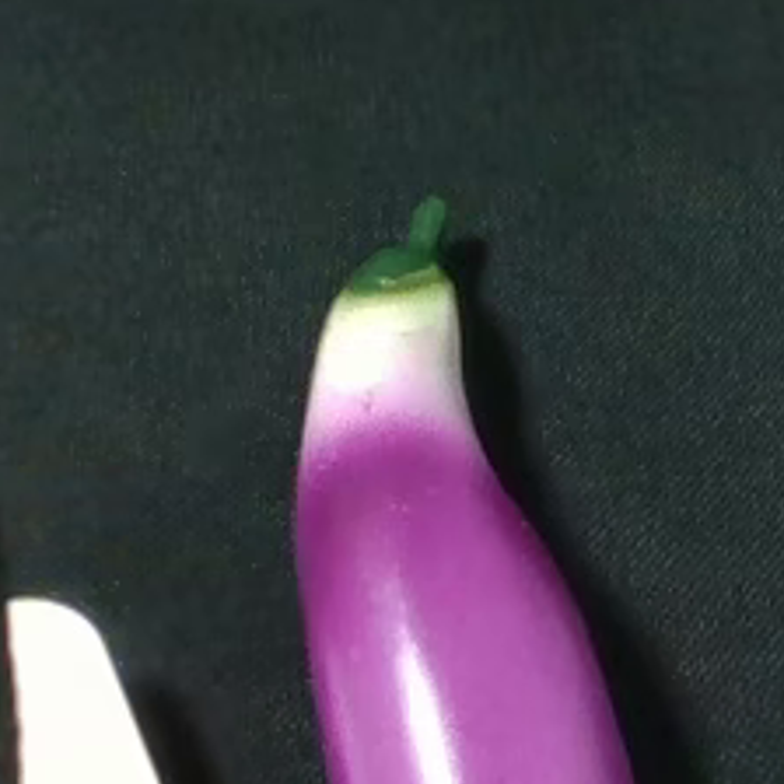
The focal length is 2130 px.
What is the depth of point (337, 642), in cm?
38.3
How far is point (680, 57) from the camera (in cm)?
52.6
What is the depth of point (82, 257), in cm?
47.9
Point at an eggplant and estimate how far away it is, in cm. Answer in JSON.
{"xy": [460, 631], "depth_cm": 37.6}
